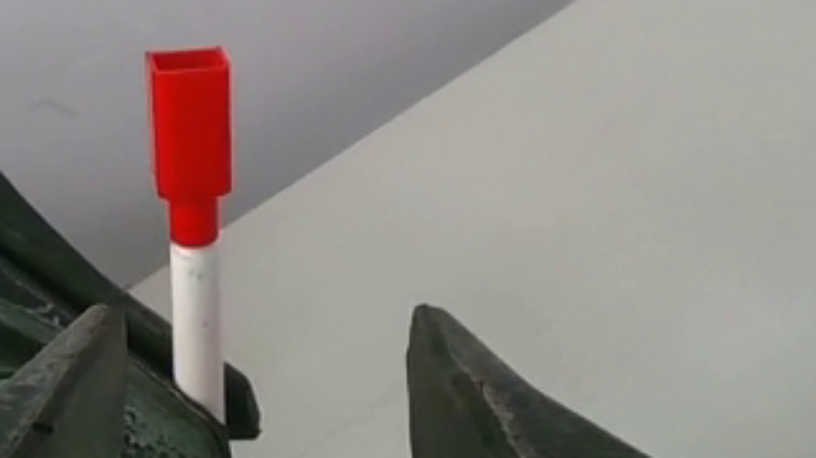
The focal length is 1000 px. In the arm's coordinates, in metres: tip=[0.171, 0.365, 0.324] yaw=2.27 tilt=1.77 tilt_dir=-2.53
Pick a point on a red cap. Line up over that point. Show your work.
Red cap: at (189, 82)
Spot straight below the gripper: below the picture
Error right in the picture ~ -0.004 m
Error up in the picture ~ 0.036 m
Picture right, in the arm's axes = (cos(yaw), sin(yaw)) = (cos(2.27), sin(2.27)) = (-0.644, 0.765)
Picture up, in the arm's axes = (-sin(yaw), cos(yaw)) = (-0.765, -0.644)
Move = error right * picture right + error up * picture up = -0.004 * (-0.644, 0.765) + 0.036 * (-0.765, -0.644) = (-0.025, -0.026) m
Goal = tip + move = (0.171, 0.365) + (-0.025, -0.026) = (0.146, 0.339) m
Distance to move = sqrt((-0.025)**2 + (-0.026)**2) = 0.036 m
Lined up already (within 0.02 m)? 0.036 >= 0.02, so no
